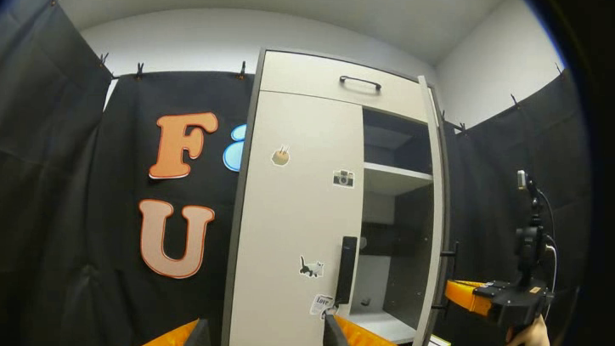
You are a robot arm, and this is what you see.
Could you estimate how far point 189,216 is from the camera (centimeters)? Maybe 105.1cm.
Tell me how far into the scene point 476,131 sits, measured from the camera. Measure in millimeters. Approximately 1206mm.
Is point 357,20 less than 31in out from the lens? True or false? False
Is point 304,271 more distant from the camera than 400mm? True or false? True
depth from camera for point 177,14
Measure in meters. About 1.860m.
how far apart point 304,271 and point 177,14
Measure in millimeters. I'd say 2572mm.
